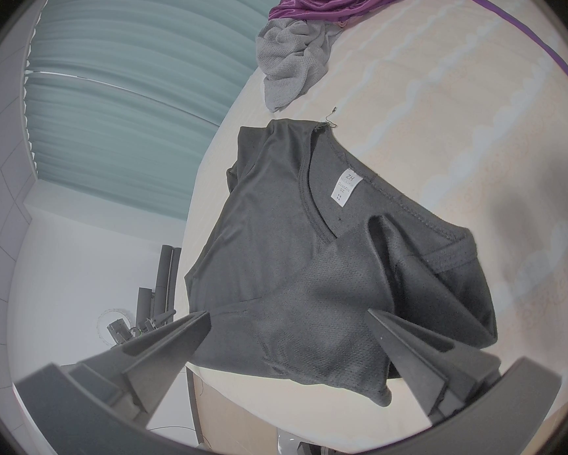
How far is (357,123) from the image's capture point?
15.1 centimetres

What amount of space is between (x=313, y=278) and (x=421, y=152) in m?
0.126

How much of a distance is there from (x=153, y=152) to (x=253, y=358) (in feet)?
6.670

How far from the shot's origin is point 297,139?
0.704 ft

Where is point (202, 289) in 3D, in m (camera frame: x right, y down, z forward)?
(-0.216, 0.164, 0.407)

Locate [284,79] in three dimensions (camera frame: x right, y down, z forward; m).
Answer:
(0.002, -0.269, 0.252)

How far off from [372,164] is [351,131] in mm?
52

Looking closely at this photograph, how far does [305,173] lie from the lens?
187 mm

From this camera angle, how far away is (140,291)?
1.619 metres

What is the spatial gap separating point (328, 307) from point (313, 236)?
0.216 ft

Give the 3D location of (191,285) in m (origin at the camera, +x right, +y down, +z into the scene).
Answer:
(-0.304, 0.190, 0.499)

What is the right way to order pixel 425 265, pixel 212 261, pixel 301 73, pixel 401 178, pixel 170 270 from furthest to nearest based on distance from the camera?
pixel 170 270 → pixel 212 261 → pixel 301 73 → pixel 401 178 → pixel 425 265

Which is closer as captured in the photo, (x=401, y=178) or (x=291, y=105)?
(x=401, y=178)

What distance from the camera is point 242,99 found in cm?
72.3

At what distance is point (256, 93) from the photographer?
1.727 feet

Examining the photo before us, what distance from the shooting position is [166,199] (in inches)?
78.42

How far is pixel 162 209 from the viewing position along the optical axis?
211.5cm

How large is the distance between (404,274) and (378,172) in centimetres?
8.3

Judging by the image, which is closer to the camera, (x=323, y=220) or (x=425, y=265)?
(x=425, y=265)

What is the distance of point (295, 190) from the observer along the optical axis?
194 mm

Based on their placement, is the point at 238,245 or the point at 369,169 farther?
the point at 238,245

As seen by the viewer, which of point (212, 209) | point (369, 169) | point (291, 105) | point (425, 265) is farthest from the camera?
point (212, 209)

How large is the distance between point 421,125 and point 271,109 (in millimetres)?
305
